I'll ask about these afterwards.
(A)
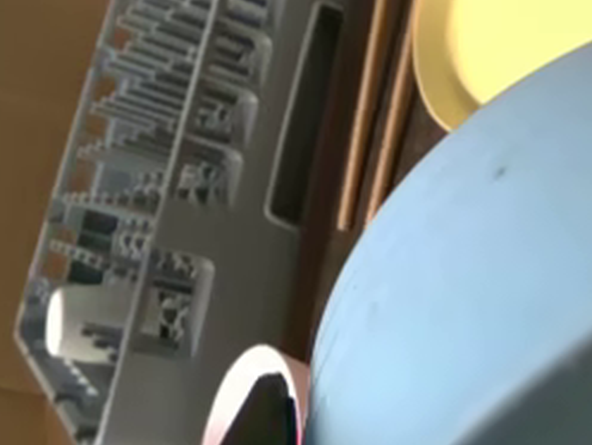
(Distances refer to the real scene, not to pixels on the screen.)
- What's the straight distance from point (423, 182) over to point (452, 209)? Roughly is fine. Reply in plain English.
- Taking depth into account, point (423, 182) and point (452, 209) are 10 millimeters apart.
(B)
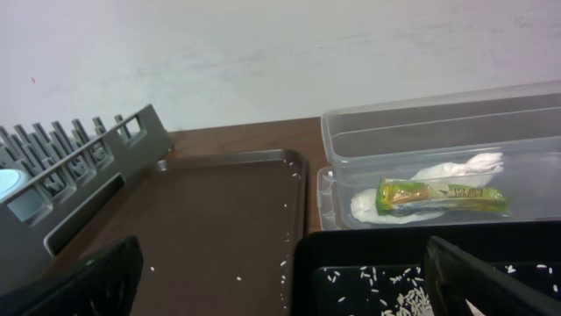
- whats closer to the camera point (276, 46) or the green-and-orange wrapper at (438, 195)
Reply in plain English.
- When point (276, 46) and the green-and-orange wrapper at (438, 195) are compared by distance to the camera, the closer is the green-and-orange wrapper at (438, 195).
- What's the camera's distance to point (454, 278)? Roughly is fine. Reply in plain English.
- Seen from the camera, point (454, 278) lies at a depth of 78 millimeters.
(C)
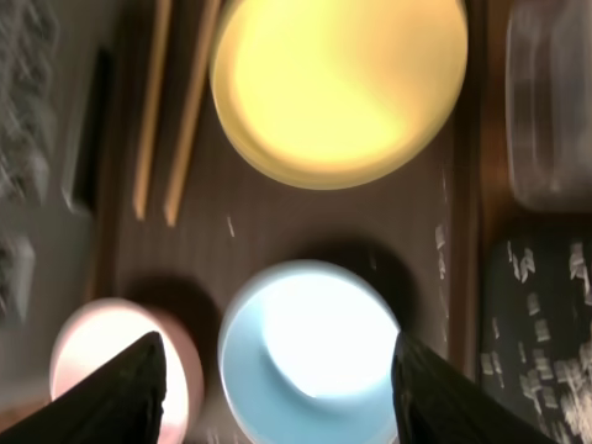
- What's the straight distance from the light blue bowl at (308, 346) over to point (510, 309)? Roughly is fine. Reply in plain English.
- Between the light blue bowl at (308, 346) and point (510, 309), the distance is 136 millimeters.
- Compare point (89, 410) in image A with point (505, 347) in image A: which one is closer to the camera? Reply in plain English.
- For point (89, 410) in image A versus point (505, 347) in image A, closer to the camera is point (505, 347) in image A.
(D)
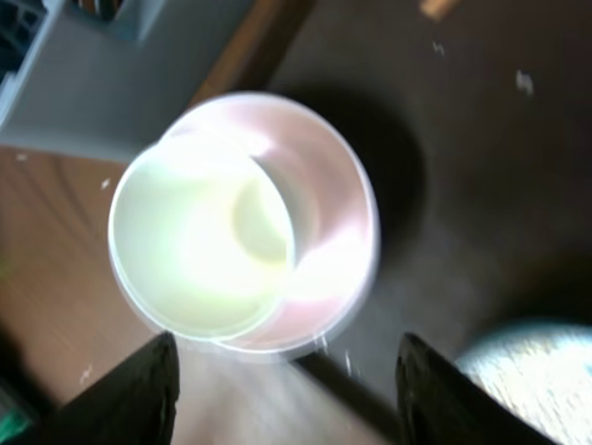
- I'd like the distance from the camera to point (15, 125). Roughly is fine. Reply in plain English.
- The z-distance from the camera to point (15, 125) is 159 millimeters.
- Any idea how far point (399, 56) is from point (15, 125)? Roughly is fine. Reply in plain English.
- Point (399, 56) and point (15, 125) are 177 millimeters apart.
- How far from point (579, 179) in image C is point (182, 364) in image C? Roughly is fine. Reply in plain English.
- The 3D distance between point (182, 364) in image C and point (579, 179) in image C comes to 297 millimeters.
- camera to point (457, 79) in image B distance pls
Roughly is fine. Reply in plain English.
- The z-distance from the camera to point (457, 79) in image B is 545 millimeters.
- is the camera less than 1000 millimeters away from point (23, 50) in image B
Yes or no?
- Yes.
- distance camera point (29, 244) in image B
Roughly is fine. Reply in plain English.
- Point (29, 244) in image B has a depth from the camera of 332 millimeters.
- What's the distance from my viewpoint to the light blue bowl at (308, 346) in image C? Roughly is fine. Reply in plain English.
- The depth at the light blue bowl at (308, 346) in image C is 294 millimeters.
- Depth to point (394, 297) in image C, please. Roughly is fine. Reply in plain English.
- Seen from the camera, point (394, 297) in image C lies at a depth of 284 millimeters.
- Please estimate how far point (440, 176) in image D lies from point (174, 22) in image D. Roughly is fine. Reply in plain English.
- The actual distance between point (440, 176) in image D and point (174, 22) in image D is close to 149 millimeters.
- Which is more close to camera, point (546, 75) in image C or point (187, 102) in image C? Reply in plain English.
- Between point (546, 75) in image C and point (187, 102) in image C, the one that comes first in depth is point (546, 75) in image C.
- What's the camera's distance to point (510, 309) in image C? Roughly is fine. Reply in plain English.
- Judging by eye, point (510, 309) in image C is 265 millimeters from the camera.
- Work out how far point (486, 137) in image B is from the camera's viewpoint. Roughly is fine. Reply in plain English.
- From the lens, point (486, 137) in image B is about 372 millimeters away.
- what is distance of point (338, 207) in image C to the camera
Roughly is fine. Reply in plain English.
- The depth of point (338, 207) in image C is 300 millimeters.
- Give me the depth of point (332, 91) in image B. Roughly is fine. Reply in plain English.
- The z-distance from the camera to point (332, 91) in image B is 589 millimeters.
